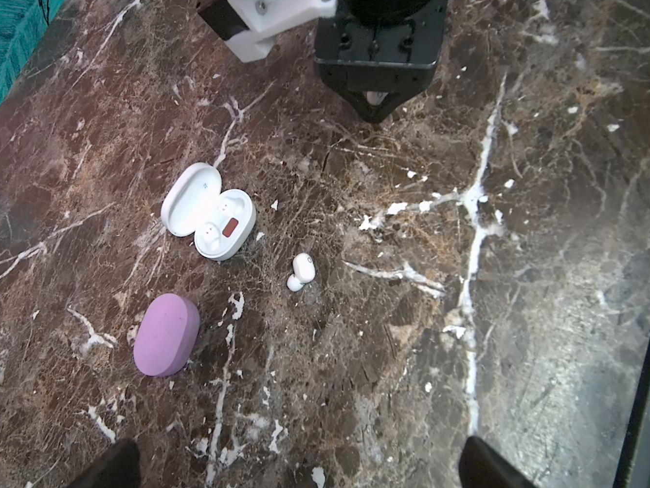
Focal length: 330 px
<question>Ignore everything else; how wide is the lilac case @ (167, 331)?</question>
<answer>0.044 m</answer>
<question>If you measured straight from the lilac case @ (167, 331) to the white charging case @ (193, 197) with a ruler, what would you get?</question>
<answer>0.100 m</answer>
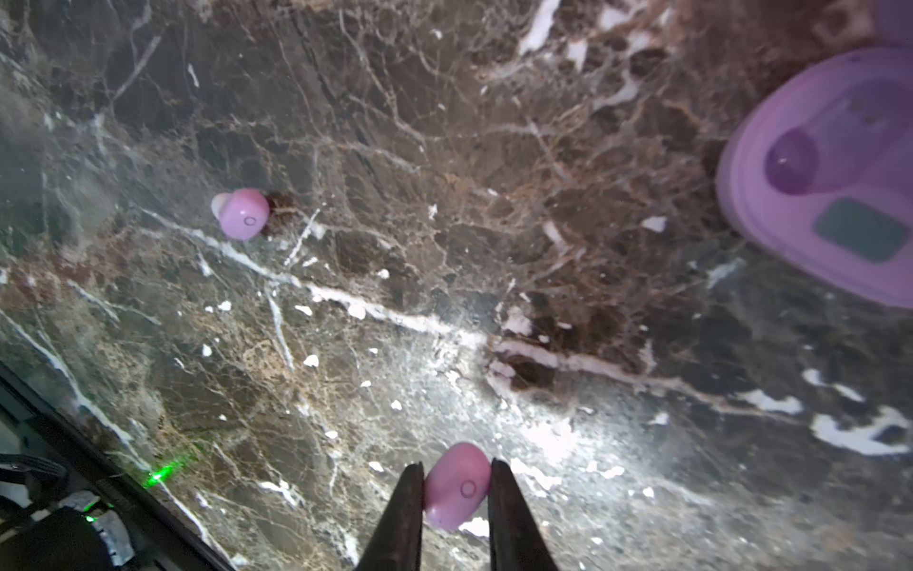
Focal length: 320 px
<question>Ignore everything else; how wide is the tiny lilac plastic earbud @ (239, 209)?</question>
<answer>0.020 m</answer>
<question>If you measured straight from the tiny lilac plastic earbud @ (239, 209) to the lilac charging case @ (816, 163) with a ruler, what would you get?</question>
<answer>0.175 m</answer>
